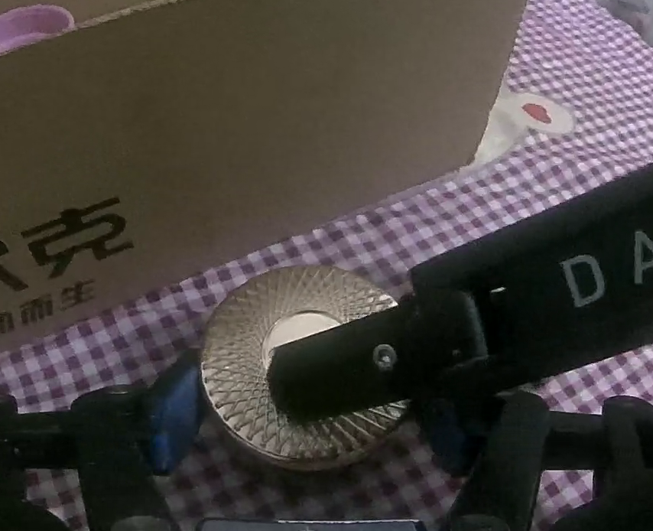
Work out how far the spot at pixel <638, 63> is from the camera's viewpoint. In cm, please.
33.9
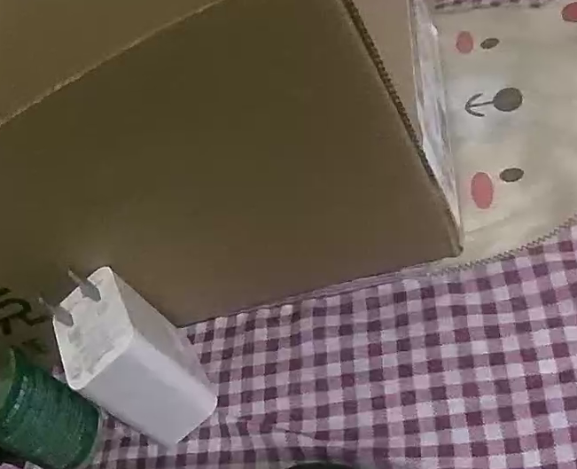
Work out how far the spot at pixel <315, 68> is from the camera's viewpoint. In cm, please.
15.0
